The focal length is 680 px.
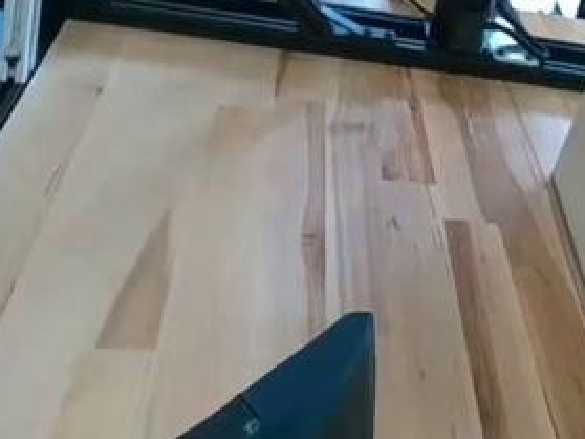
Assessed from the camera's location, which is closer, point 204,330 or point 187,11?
point 204,330

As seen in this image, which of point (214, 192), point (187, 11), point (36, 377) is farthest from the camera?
point (187, 11)

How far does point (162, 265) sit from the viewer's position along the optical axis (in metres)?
0.458

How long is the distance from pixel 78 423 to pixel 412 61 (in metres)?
0.467

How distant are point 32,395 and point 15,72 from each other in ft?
1.026

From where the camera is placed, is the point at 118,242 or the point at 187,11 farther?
the point at 187,11

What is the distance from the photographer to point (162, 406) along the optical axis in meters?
0.380

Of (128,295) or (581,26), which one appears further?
(581,26)

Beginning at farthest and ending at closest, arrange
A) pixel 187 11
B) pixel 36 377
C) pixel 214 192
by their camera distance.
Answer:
1. pixel 187 11
2. pixel 214 192
3. pixel 36 377

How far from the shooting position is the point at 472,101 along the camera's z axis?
649mm

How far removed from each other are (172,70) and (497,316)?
0.365 meters

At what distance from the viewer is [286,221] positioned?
49.8 centimetres

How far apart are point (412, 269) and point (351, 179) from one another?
0.339ft

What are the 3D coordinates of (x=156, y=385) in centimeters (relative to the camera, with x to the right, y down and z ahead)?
(-7.1, 9.0, 39.0)

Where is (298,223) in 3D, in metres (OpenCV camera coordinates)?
(0.007, 0.003, 0.498)

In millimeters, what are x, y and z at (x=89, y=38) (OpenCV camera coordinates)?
(-176, -162, 658)

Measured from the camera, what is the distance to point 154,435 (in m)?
0.368

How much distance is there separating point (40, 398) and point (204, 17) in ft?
1.345

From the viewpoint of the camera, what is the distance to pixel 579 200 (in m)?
0.505

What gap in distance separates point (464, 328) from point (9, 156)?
0.339 m

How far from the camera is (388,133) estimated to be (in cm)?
59.4

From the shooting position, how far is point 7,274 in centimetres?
44.3

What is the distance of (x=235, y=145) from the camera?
0.559 metres
